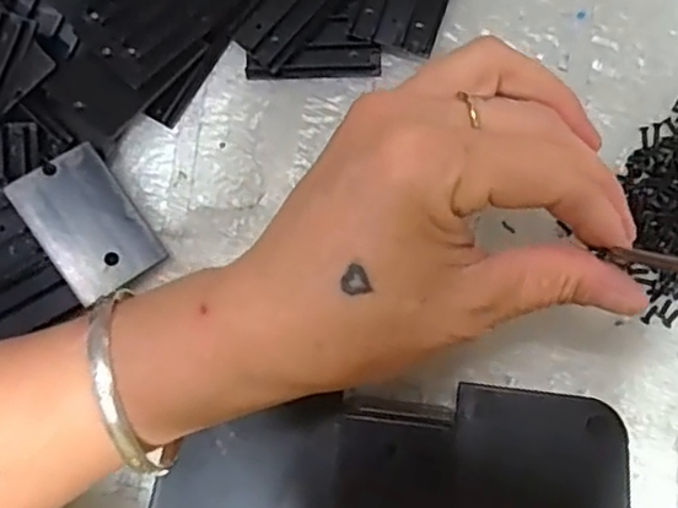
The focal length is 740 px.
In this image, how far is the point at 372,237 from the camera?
182 millimetres

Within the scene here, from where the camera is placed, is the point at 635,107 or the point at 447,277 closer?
the point at 447,277

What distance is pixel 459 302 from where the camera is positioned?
19.4 cm

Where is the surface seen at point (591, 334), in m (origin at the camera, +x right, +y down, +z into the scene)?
(0.097, 0.031, 0.277)

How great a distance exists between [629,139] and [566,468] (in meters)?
0.129

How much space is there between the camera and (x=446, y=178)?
0.174 meters

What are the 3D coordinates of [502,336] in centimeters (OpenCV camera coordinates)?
(6.3, 3.1, 27.8)

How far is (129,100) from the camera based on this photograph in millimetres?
285

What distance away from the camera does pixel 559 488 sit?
24.8cm

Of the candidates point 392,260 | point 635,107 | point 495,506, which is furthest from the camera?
point 635,107

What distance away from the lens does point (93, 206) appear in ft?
0.948

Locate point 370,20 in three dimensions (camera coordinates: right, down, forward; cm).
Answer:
(1.3, -9.4, 29.2)

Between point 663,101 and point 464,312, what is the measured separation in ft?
0.496

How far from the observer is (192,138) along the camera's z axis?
0.998 feet

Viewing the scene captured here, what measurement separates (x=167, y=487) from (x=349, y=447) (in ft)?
0.219

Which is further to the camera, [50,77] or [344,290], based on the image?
[50,77]

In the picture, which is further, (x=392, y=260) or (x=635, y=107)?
(x=635, y=107)

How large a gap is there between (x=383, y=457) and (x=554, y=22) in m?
0.184

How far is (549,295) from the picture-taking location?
0.666 ft

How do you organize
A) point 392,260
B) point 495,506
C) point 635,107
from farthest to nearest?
point 635,107
point 495,506
point 392,260

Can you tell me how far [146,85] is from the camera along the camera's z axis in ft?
0.934

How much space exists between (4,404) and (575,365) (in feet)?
0.633

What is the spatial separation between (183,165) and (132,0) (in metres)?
0.066
